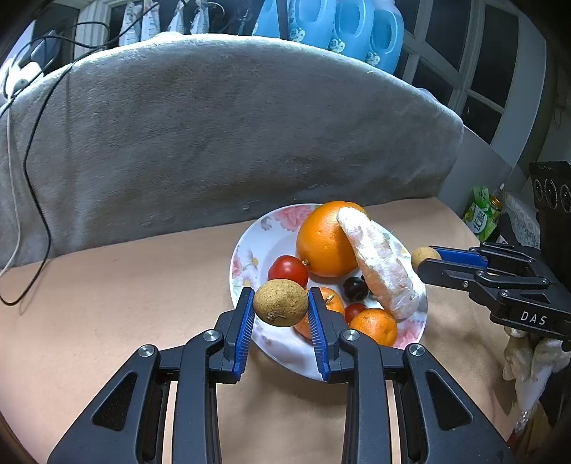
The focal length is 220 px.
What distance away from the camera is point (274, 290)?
108 mm

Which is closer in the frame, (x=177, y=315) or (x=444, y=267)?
(x=444, y=267)

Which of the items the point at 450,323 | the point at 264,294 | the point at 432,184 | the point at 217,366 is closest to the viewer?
the point at 217,366

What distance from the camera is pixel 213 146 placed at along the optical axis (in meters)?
0.17

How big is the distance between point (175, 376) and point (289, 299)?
0.07 m

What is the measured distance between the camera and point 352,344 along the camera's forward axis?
0.238ft

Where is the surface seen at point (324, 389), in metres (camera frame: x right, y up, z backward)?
(0.032, -0.114, -0.134)

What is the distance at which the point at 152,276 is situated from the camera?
0.574 feet

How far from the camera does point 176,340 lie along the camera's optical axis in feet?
0.47

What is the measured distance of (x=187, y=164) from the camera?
0.17 meters

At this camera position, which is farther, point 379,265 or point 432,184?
point 432,184

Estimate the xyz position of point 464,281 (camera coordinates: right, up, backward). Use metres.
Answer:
(0.120, -0.029, -0.106)

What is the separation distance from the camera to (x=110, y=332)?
0.13 m

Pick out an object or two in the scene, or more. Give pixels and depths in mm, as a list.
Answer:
- grey blanket-draped backrest [232, 135]: 167 mm
- dark grape [355, 288]: 177 mm
- red cherry tomato [288, 271]: 172 mm
- tan table [125, 285]: 161 mm
- brown longan [280, 303]: 105 mm
- floral plate [246, 257]: 180 mm

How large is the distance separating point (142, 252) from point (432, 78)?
1783mm

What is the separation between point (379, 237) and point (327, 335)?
0.08m

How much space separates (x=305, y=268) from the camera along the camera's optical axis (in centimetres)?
17.9

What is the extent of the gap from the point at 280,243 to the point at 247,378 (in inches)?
4.91
